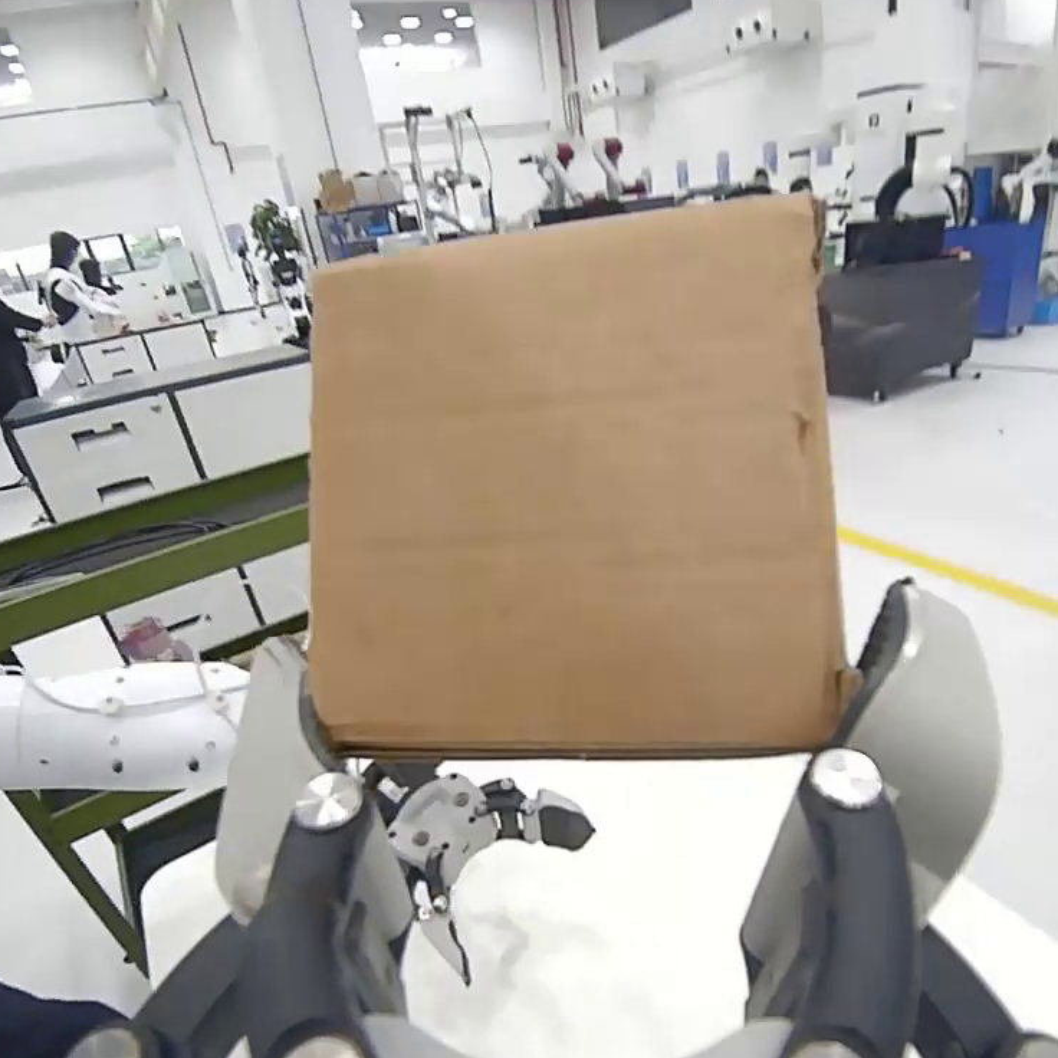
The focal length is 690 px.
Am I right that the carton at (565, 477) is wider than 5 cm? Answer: Yes
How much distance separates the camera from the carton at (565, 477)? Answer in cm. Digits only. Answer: 9.9
